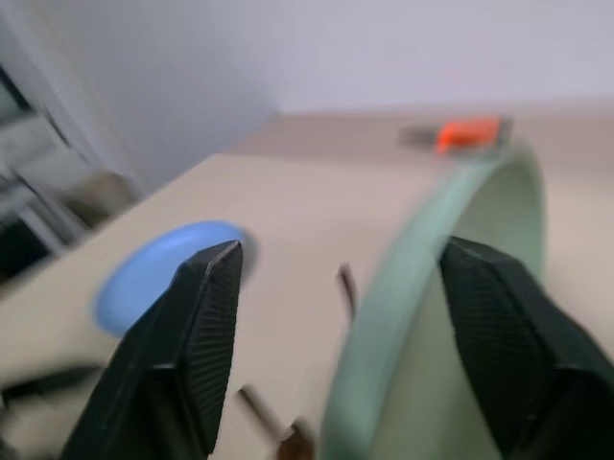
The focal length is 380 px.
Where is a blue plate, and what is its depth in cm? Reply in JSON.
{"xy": [186, 241], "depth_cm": 52.0}
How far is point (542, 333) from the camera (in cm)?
6.2
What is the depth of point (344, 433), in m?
0.08
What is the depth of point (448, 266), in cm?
9.0
